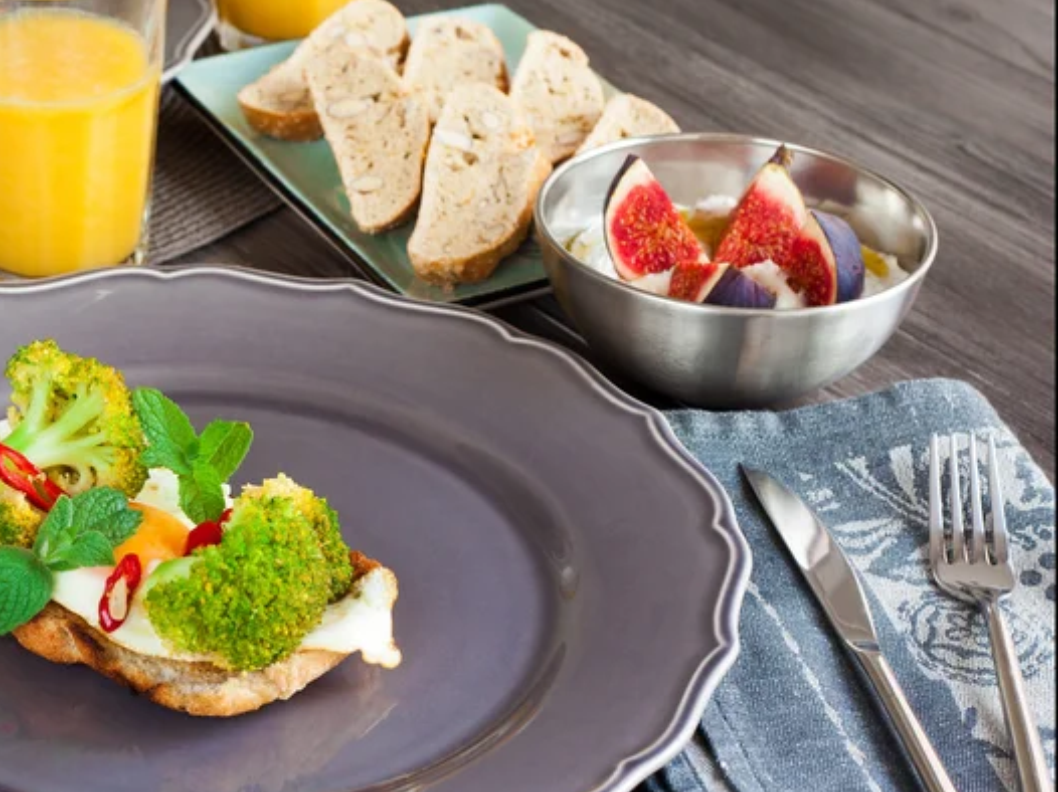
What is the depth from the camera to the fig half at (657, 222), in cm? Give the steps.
Edge pixels: (628, 156), (698, 262)
Real span across the line of sight: about 4.2 cm
Span in the image = sqrt((698 - 628)^2 + (262 - 156)^2) = 127 px
Focal length: about 2710 px
Depth = focal length * real span / span in the image = 2710 * 4.2 / 127 = 89.6 cm
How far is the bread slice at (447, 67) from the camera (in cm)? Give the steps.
Edge pixels: (404, 82), (499, 42)
Real span across the line of sight: about 4.0 cm
Span in the image = sqrt((499 - 404)^2 + (82 - 42)^2) = 103 px
Depth = focal length * real span / span in the image = 2710 * 4.0 / 103 = 105.2 cm
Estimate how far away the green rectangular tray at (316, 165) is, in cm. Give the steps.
Edge pixels: (179, 72), (515, 69)
Real span across the line of sight: about 12.5 cm
Span in the image = sqrt((515 - 179)^2 + (72 - 69)^2) = 336 px
Depth = focal length * real span / span in the image = 2710 * 12.5 / 336 = 100.8 cm
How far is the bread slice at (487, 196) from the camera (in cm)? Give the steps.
Edge pixels: (509, 96), (437, 285)
Real span across the line of sight: about 7.2 cm
Span in the image = sqrt((509 - 437)^2 + (285 - 96)^2) = 202 px
Depth = focal length * real span / span in the image = 2710 * 7.2 / 202 = 96.6 cm
